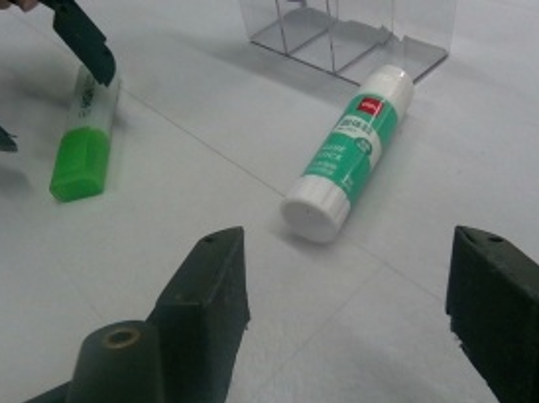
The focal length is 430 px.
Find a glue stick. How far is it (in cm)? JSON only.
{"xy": [323, 193], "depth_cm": 16.4}
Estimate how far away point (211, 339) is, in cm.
7.2
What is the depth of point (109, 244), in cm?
19.5
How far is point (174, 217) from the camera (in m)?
0.20
